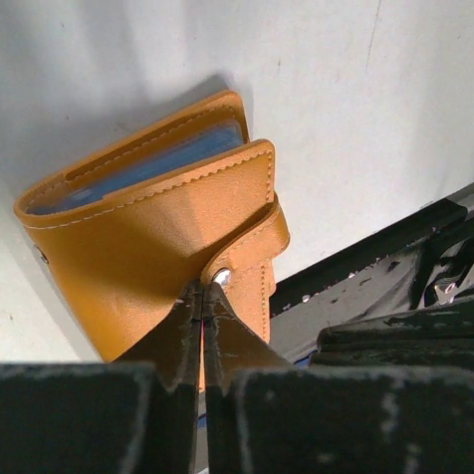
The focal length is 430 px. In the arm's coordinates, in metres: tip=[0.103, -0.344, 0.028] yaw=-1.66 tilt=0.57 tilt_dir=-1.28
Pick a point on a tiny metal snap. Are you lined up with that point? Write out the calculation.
Tiny metal snap: at (224, 274)
Going straight down, the gripper lands at: (176, 261)
Gap right in the image ≈ 0.008 m
Gap up in the image ≈ 0.007 m, ignoring height (the point only appears below the landing spot because of the viewpoint)
Image right, in the arm's axes = (cos(yaw), sin(yaw)) = (cos(-1.66), sin(-1.66)) = (-0.089, -0.996)
Image up, in the arm's axes = (-sin(yaw), cos(yaw)) = (0.996, -0.089)
Move = gap right × image right + gap up × image up = 0.008 × (-0.089, -0.996) + 0.007 × (0.996, -0.089) = (0.006, -0.009) m
Goal = tip + move = (0.103, -0.344) + (0.006, -0.009) = (0.109, -0.353) m
Distance to move = √(0.006² + (-0.009)²) = 0.011 m
Lined up (within 0.02 m)? 0.011 < 0.02, so yes
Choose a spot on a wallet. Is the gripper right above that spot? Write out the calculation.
Wallet: at (156, 216)
Going straight down, the gripper lands at: (176, 261)
Gap right in the image ≈ -0.013 m
Gap up in the image ≈ 0.037 m
Image right, in the arm's axes = (cos(yaw), sin(yaw)) = (cos(-1.66), sin(-1.66)) = (-0.089, -0.996)
Image up, in the arm's axes = (-sin(yaw), cos(yaw)) = (0.996, -0.089)
Move = gap right × image right + gap up × image up = -0.013 × (-0.089, -0.996) + 0.037 × (0.996, -0.089) = (0.038, 0.010) m
Goal = tip + move = (0.103, -0.344) + (0.038, 0.010) = (0.141, -0.334) m
Distance to move = √(0.038² + 0.010²) = 0.039 m
Lined up (within 0.02 m)? 0.039 ≥ 0.02, so no
